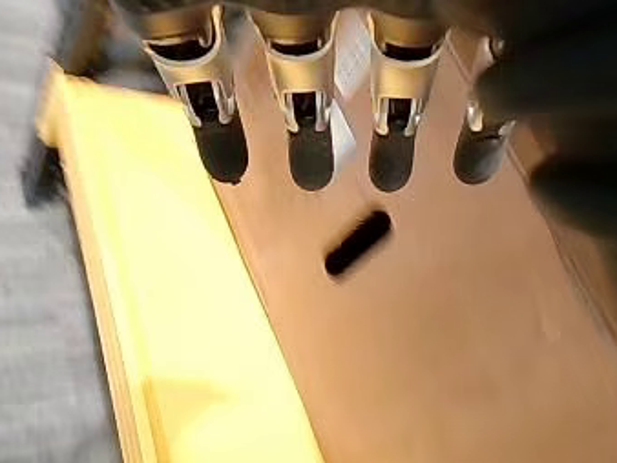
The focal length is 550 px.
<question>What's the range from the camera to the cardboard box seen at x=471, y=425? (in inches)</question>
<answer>Approximately 13.0in.</answer>
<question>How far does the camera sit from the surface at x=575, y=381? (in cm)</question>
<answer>Around 28.2cm.</answer>
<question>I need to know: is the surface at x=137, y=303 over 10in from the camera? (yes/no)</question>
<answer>Yes</answer>
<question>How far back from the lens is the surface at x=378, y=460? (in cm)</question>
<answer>Somewhere near 39.1cm.</answer>
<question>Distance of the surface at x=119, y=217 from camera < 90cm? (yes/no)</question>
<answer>Yes</answer>
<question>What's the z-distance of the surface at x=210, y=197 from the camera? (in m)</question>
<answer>0.547m.</answer>
